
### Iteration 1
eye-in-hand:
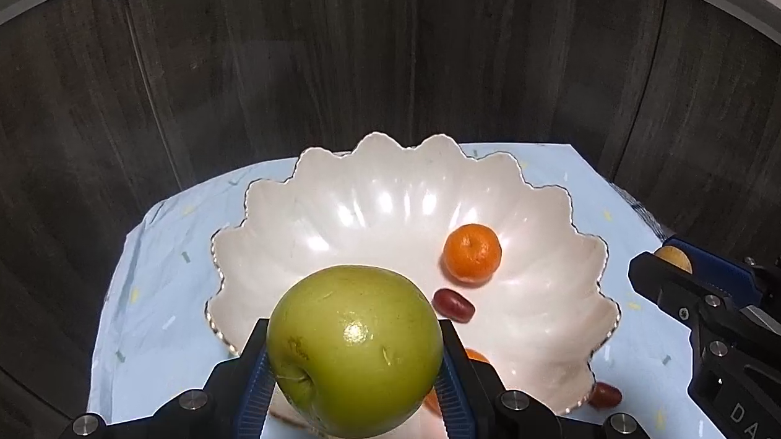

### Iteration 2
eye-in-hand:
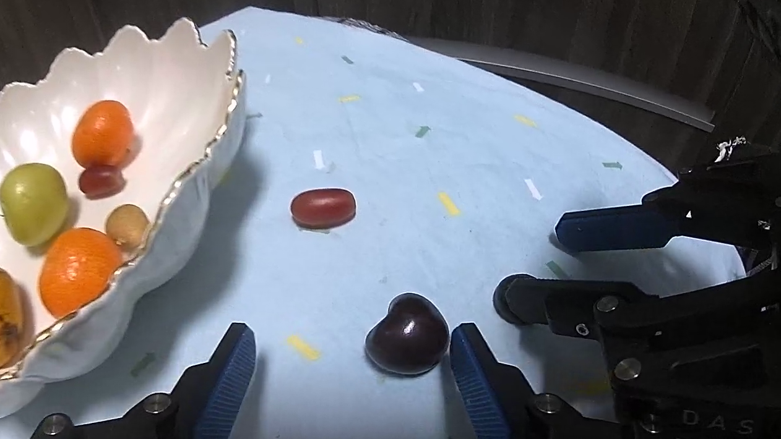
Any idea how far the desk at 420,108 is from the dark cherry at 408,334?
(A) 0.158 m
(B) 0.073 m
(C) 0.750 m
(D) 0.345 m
A

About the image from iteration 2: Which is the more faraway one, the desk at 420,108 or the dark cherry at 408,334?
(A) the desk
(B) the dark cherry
A

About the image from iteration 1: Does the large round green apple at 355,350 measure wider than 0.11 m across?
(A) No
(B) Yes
A

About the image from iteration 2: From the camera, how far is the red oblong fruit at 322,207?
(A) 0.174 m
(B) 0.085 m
A

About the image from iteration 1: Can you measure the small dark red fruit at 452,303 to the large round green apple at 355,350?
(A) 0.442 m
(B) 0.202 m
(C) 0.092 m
B

